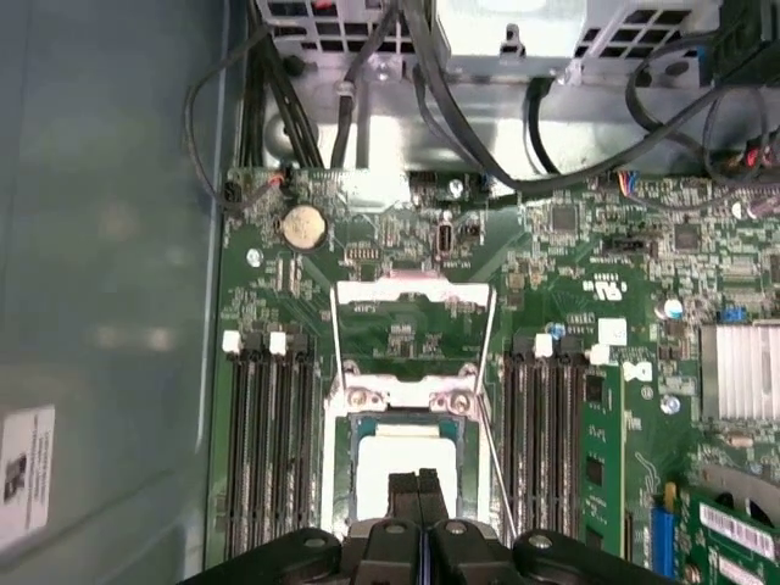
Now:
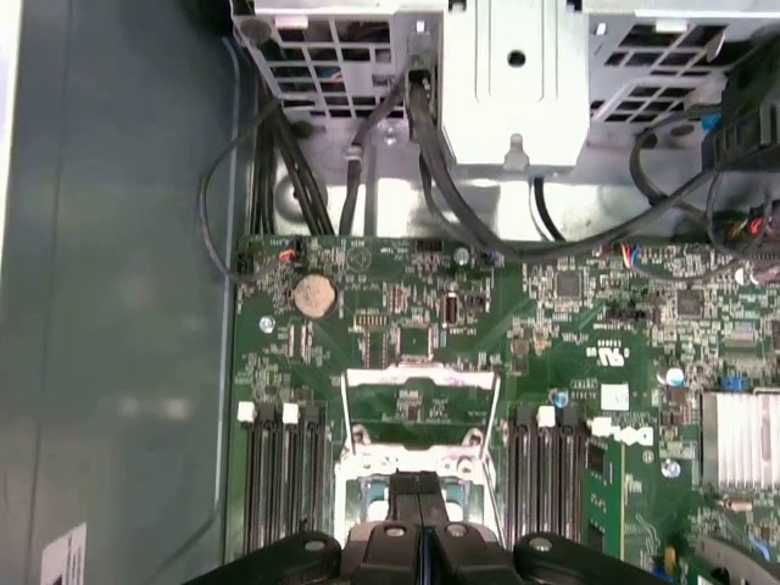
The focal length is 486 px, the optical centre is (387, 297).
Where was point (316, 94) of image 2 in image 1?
[307, 19]
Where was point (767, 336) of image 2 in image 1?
[765, 271]
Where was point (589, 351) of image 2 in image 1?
[585, 285]
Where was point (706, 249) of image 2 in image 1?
[702, 182]
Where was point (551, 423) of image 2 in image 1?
[548, 353]
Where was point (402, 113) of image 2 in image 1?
[395, 45]
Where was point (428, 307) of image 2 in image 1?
[421, 240]
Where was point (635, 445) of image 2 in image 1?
[634, 381]
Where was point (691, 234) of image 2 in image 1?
[687, 172]
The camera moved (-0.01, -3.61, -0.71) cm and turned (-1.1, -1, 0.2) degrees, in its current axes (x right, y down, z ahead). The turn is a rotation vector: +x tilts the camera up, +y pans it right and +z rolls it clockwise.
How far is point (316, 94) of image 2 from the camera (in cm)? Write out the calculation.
In image 1: (307, 19)
Lens distortion: small
With the camera's turn undone = (307, 19) rotated by (1.1, 1, -0.2) degrees = (314, 8)
Shift in y = 8 − 94 = -86 px
Pixels from centre = 8 − 297 = -289 px
Depth = (focal length × move down − pixels from centre × move ahead) ÷ shift = (486 × (-3.61) − (-289) × (-0.71)) ÷ (-86) = (-1754.46 − 205.19) ÷ (-86) = -1959.65 ÷ (-86) = 22.8 cm
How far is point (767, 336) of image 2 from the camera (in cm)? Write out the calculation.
In image 1: (765, 271)
Lens distortion: small
With the camera's turn undone = (765, 271) rotated by (1.1, 1, -0.2) degrees = (779, 260)
Shift in y = 260 − 336 = -76 px
Pixels from centre = 260 − 297 = -37 px
Depth = (focal length × move down − pixels from centre × move ahead) ÷ shift = (486 × (-3.61) − (-37) × (-0.71)) ÷ (-76) = (-1754.46 − 26.27) ÷ (-76) = -1780.73 ÷ (-76) = 23.4 cm
